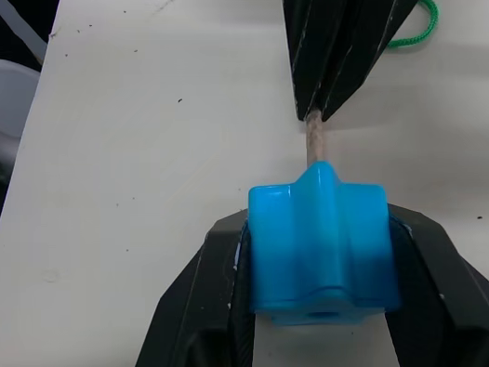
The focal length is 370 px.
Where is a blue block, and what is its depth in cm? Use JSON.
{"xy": [321, 253], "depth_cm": 7.1}
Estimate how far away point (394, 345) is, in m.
0.078
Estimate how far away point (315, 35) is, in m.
0.088
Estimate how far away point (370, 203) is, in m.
0.082
